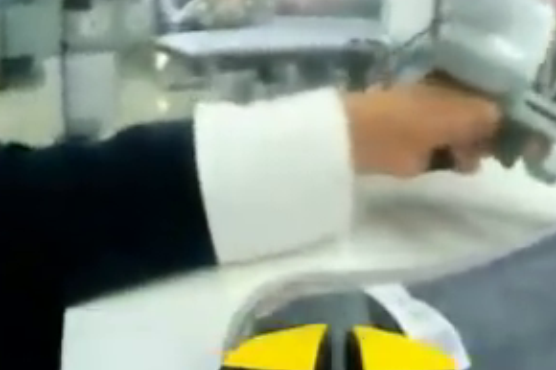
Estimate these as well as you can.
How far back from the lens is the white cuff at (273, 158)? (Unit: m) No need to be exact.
0.22 m
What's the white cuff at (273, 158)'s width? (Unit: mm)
83 mm
